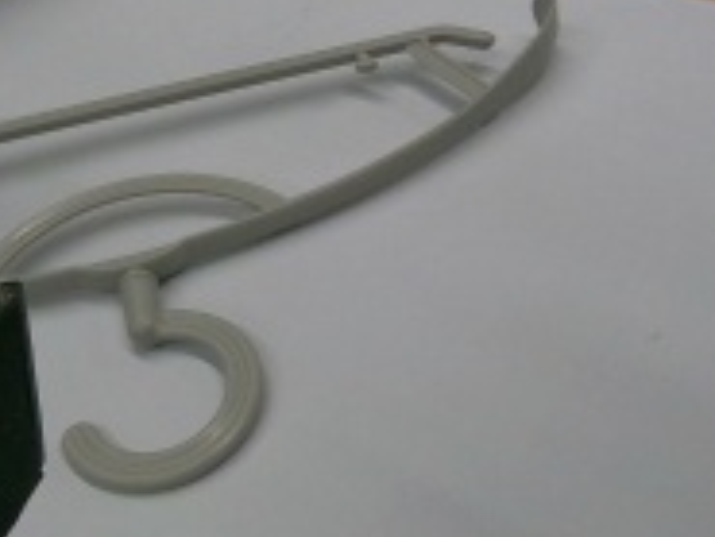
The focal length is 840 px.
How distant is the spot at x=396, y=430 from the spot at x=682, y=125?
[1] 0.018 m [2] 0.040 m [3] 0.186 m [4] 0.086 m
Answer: [3]
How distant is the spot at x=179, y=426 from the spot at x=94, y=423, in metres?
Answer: 0.027 m
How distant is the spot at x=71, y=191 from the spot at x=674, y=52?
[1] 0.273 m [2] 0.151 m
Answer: [1]
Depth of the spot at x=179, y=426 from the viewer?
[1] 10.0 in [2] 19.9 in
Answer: [1]
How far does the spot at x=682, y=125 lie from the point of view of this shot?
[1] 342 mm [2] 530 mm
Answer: [1]
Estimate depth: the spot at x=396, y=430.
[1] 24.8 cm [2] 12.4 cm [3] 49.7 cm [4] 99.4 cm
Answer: [1]
